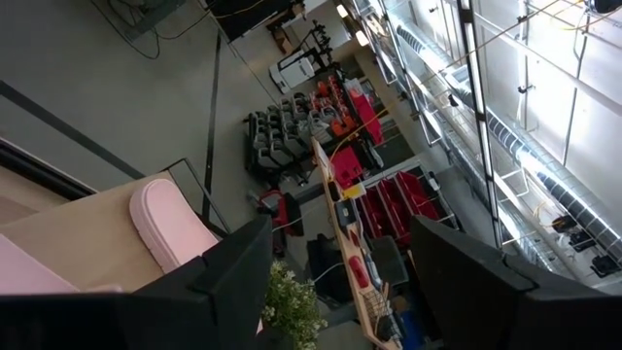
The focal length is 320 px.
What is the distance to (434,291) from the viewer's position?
0.291 feet

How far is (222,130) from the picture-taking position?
2.96 metres

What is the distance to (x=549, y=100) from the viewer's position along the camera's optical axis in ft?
10.78

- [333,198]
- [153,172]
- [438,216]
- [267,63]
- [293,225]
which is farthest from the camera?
[267,63]

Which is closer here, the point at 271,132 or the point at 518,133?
the point at 271,132

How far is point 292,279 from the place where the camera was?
546 mm

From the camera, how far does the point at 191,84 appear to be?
112.07 inches

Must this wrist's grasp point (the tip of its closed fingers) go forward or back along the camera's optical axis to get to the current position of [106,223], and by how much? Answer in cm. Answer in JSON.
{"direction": "forward", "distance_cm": 22.4}

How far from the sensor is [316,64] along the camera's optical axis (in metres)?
5.21

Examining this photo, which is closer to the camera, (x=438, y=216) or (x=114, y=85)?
(x=114, y=85)

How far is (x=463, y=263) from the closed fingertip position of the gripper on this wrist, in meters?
0.04

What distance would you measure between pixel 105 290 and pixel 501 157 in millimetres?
4598

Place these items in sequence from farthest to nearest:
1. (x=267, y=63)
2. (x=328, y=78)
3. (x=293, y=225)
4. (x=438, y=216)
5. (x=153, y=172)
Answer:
(x=267, y=63) > (x=438, y=216) > (x=328, y=78) > (x=293, y=225) > (x=153, y=172)

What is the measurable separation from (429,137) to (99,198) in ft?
15.98

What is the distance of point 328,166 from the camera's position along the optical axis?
264.1 cm

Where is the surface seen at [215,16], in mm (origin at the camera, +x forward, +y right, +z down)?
(4133, -1293, -2140)

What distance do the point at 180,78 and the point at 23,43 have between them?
124.8 cm

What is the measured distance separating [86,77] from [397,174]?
4.07 meters

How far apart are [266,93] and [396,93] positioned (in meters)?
1.99

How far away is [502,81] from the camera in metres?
3.72

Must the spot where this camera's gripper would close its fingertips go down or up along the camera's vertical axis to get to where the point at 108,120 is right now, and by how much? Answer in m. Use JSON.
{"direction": "up", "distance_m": 0.344}

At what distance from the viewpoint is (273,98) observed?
5.05 meters

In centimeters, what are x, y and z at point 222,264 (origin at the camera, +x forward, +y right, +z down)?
(7.0, -2.0, 1.9)

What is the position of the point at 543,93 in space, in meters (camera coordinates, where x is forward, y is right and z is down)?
(3.324, 2.464, -0.898)

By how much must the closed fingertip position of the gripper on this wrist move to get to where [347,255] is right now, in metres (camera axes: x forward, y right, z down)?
(1.868, 0.206, 0.466)

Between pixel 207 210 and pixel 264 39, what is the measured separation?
434.8 centimetres

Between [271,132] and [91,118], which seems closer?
[91,118]
